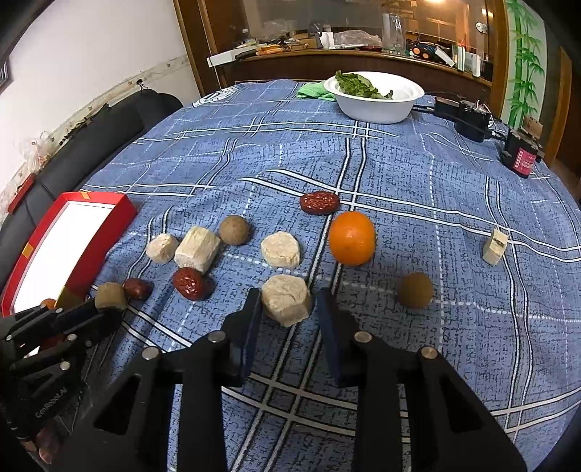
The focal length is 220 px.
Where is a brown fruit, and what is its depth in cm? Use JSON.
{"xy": [190, 282], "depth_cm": 12.3}
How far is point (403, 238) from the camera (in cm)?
13.7
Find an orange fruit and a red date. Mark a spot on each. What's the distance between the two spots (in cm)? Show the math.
Orange fruit: at (352, 231), depth ~ 11.5 cm
Red date: at (317, 202), depth ~ 15.3 cm
Offset in the image plane ~ 2.5 cm
Depth offset = 15.3 - 11.5 = 3.8 cm
Total distance = sqrt(offset in the image plane**2 + depth offset**2) = sqrt(2.5**2 + 3.8**2) = 4.5 cm
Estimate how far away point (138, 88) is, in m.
0.847
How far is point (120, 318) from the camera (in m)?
0.116
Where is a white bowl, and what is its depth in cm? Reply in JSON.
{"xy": [384, 112], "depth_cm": 22.4}
